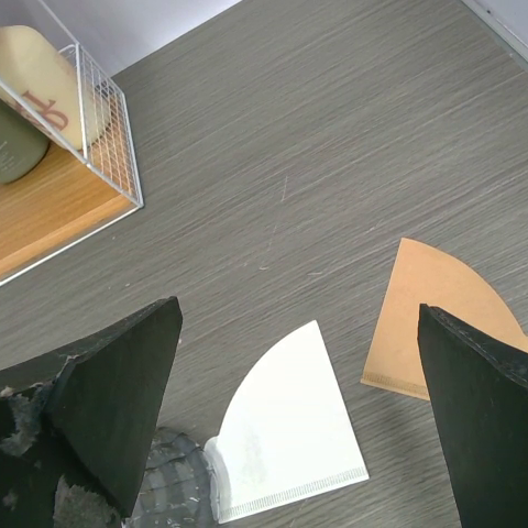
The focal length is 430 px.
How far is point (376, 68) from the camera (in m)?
0.43
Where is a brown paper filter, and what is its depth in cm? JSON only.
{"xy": [428, 275], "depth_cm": 32.6}
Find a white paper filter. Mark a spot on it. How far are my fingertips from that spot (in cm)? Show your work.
Where the fingertips would meet: at (296, 315), depth ≈ 14.9 cm
White paper filter: at (284, 448), depth ≈ 30.6 cm
Forward = object depth - fingertip depth = 30.6 - 14.9 = 15.7 cm
Right of the fingertips ≈ -1.1 cm
Down from the fingertips ≈ 11.4 cm
Distance = √(forward² + right² + down²) = √(15.7² + (-1.1)² + 11.4²) = 19.4 cm
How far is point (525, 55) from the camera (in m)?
0.38
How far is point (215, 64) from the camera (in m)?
0.52
